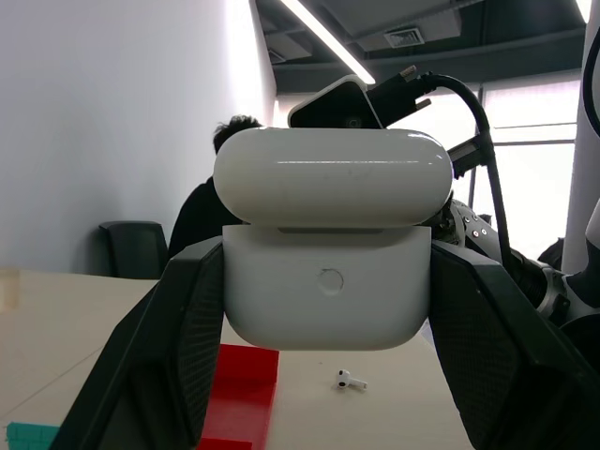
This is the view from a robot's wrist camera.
### Is pixel [569, 282] more in the foreground than the lid open seen at [328, 176]?
a) No
b) Yes
a) No

### Checking: how far is pixel [382, 176] from the lid open seen at [328, 176]?
11 mm

### Estimate how far pixel [289, 171] lies from pixel [569, 282] in the physical scene.
a) 214 mm
b) 314 mm
c) 675 mm
d) 460 mm
b) 314 mm

### What is the distance between the camera and pixel [289, 171]?
a) 75 mm
b) 29 mm
c) 46 mm
d) 122 mm
a) 75 mm

### Camera-to-pixel [382, 176] range?
a) 75 mm
b) 37 mm
c) 151 mm
d) 18 mm
a) 75 mm

### Which is the more faraway one, pixel [413, 186] or pixel [291, 120]?
a) pixel [413, 186]
b) pixel [291, 120]
b) pixel [291, 120]

### If you measured straight from pixel [384, 300] to pixel [413, 186] with a ruler, what would you get?
a) 55 mm
b) 113 mm
c) 27 mm
c) 27 mm

### How long would a straight line from pixel [367, 207] to pixel [291, 120] be?
a) 90 mm
b) 127 mm
b) 127 mm

